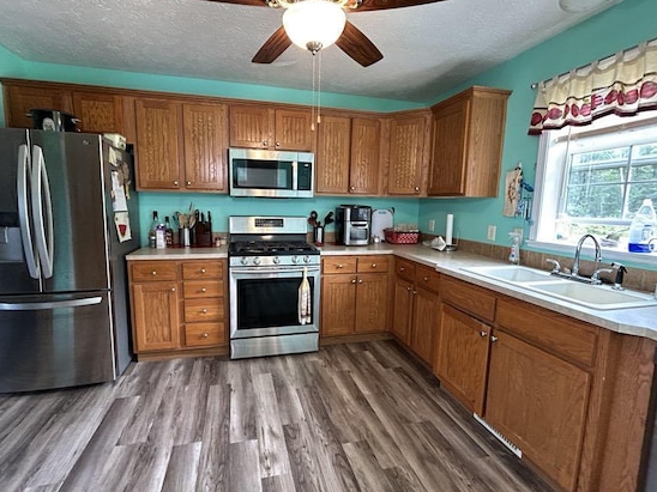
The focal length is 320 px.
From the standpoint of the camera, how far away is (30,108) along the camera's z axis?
2.39 meters

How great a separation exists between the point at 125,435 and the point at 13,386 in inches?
41.3

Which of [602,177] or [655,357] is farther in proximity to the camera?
[602,177]

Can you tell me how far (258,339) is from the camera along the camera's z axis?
2750 millimetres

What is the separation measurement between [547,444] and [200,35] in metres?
3.15

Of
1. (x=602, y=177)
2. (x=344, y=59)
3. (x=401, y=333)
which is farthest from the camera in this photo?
(x=401, y=333)

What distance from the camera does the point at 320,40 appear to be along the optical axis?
130cm

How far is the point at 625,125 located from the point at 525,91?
735mm

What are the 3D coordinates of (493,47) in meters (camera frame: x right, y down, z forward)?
(1.20, -1.45, 2.35)

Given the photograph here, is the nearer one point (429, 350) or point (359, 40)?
point (359, 40)

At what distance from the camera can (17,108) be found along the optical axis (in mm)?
2377

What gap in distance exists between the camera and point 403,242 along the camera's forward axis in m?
3.46

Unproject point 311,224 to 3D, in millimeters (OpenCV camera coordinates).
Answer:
(-197, -238, 3414)

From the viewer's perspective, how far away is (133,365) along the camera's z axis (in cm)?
257

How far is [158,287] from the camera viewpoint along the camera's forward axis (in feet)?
8.36

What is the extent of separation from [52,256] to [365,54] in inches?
92.4

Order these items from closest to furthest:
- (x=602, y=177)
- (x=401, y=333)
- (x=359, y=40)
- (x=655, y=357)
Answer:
(x=655, y=357) < (x=359, y=40) < (x=602, y=177) < (x=401, y=333)

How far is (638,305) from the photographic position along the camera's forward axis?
59.0 inches

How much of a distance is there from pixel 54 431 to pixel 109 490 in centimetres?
69

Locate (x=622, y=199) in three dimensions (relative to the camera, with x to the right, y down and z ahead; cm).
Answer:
(174, -28, 196)

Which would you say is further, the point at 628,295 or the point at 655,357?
the point at 628,295

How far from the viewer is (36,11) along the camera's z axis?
6.04ft

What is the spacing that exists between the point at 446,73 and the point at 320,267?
6.72 feet
